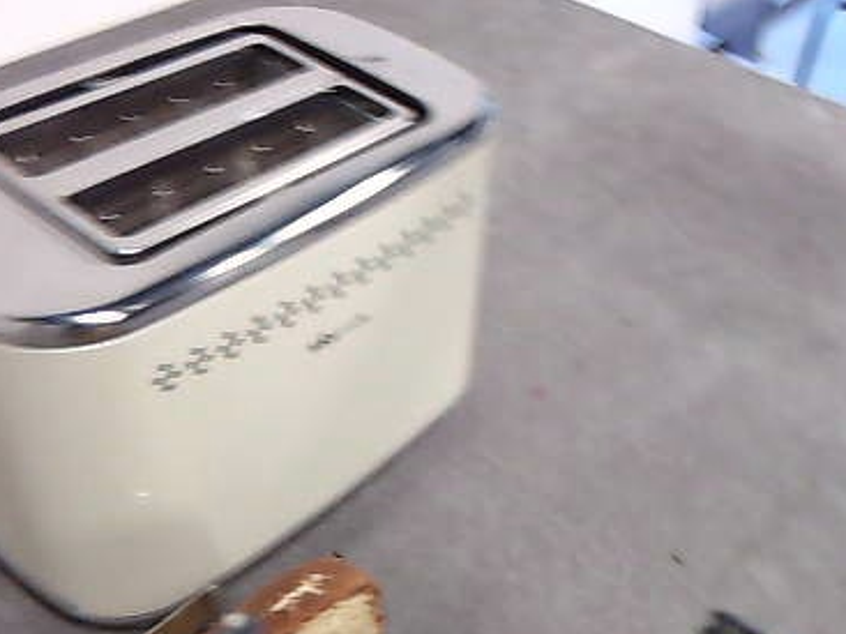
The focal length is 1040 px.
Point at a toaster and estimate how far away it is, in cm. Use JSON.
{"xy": [171, 275], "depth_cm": 35.1}
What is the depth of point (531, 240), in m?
0.693
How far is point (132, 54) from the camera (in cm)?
46.1
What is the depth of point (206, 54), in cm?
47.0
